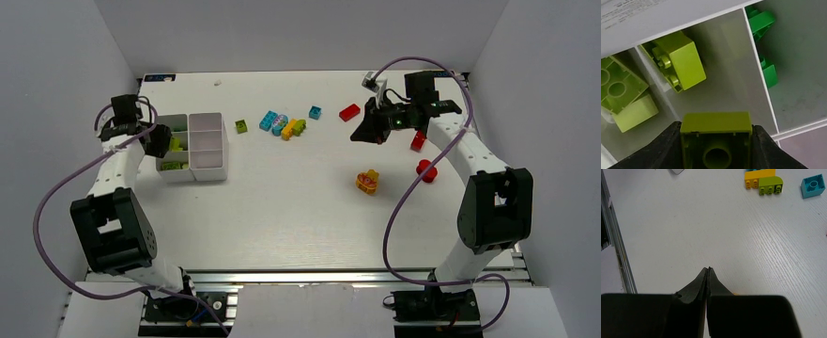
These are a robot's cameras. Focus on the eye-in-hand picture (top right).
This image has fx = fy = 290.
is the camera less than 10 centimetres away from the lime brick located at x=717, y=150 no
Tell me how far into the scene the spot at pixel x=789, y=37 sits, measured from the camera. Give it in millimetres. 203 millimetres
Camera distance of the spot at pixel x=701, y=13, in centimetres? 14.2 centimetres
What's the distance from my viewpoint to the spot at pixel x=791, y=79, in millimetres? 221 millimetres
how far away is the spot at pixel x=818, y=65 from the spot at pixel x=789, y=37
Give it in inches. 1.1 inches
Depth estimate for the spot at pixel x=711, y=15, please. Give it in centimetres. 13.8 centimetres
